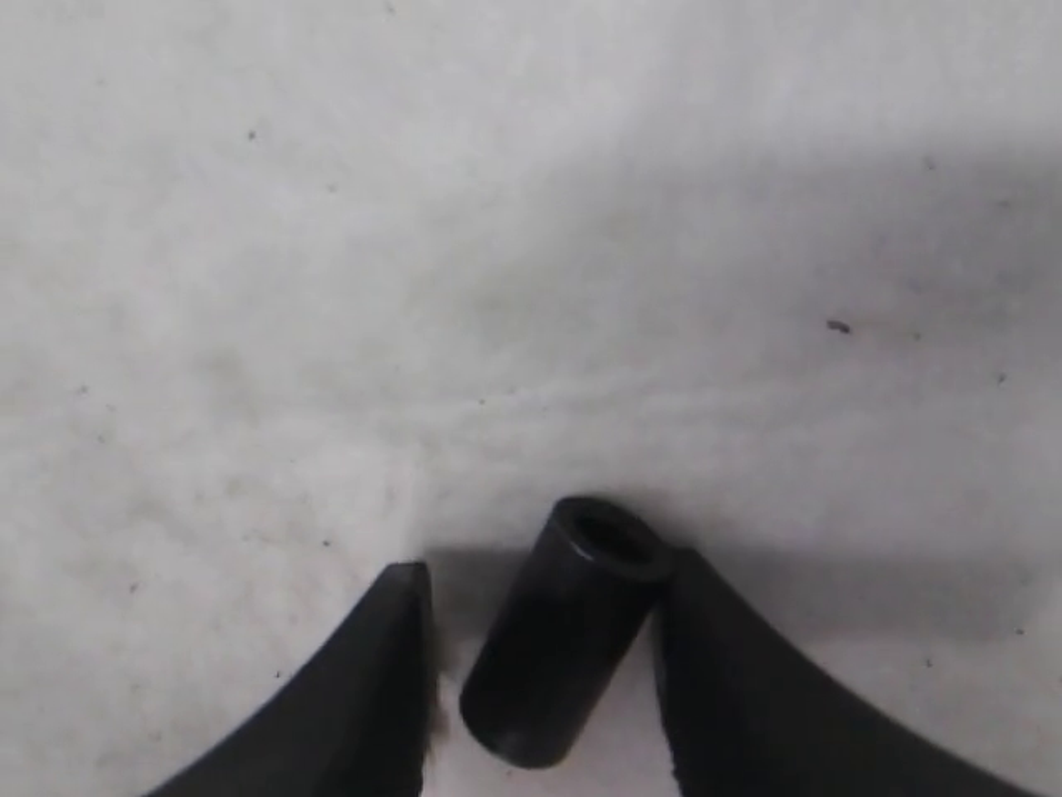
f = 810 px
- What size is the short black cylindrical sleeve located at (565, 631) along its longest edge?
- That's around 3.9 cm.
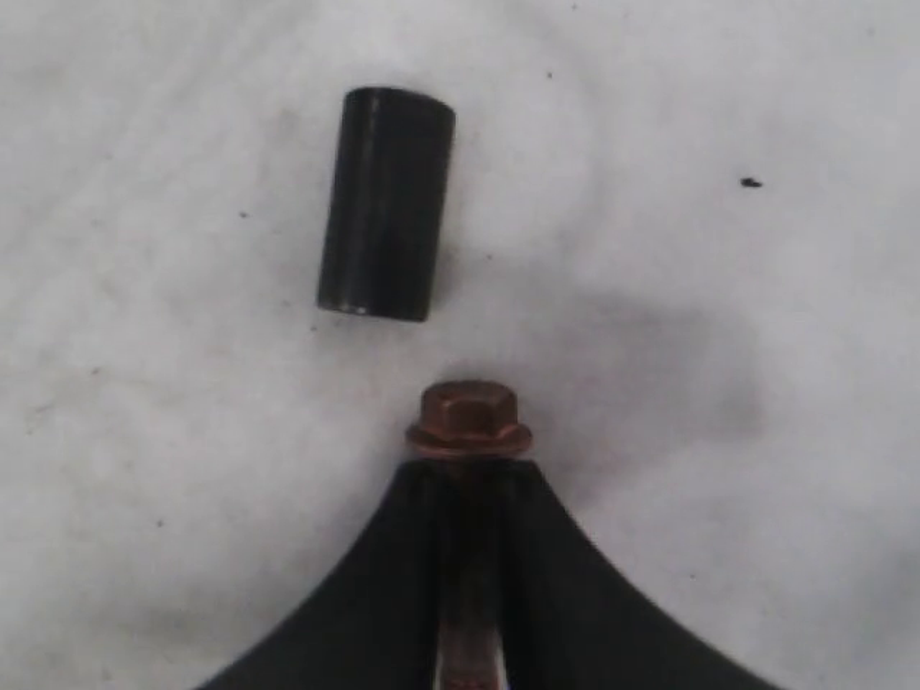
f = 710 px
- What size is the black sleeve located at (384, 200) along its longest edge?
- That's around 3.4 cm.
